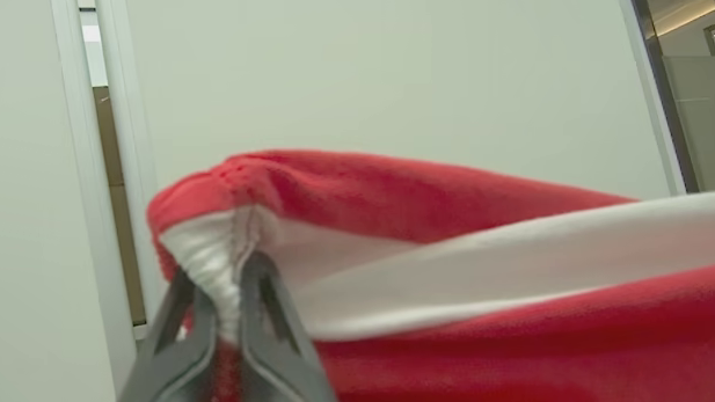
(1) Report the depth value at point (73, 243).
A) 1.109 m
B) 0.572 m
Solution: B
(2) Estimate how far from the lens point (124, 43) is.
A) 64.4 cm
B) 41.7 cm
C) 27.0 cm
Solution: A
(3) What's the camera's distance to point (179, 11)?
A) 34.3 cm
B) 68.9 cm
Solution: B
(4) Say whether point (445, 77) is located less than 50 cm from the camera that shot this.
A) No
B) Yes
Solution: A
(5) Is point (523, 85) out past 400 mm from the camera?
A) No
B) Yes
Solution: B
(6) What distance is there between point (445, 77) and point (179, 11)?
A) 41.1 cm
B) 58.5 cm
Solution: A
